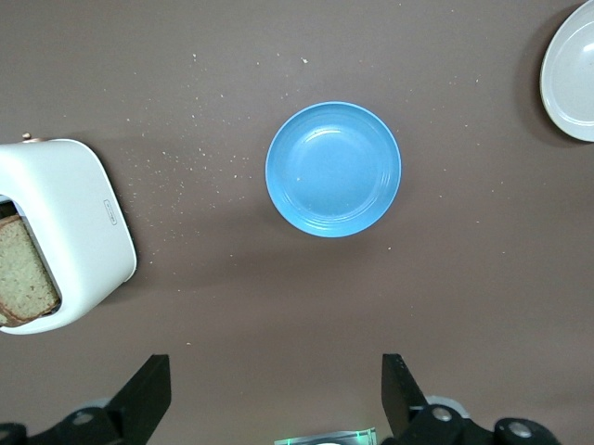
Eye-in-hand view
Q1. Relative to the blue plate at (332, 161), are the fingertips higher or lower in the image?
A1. lower

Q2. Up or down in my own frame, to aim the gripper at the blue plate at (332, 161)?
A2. up

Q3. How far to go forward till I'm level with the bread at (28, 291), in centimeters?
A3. 21.7

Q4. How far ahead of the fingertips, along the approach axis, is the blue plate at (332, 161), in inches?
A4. 15.2

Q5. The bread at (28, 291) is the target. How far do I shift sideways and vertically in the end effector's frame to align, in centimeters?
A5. left 28.2 and down 2.7

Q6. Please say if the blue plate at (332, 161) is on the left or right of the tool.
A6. right

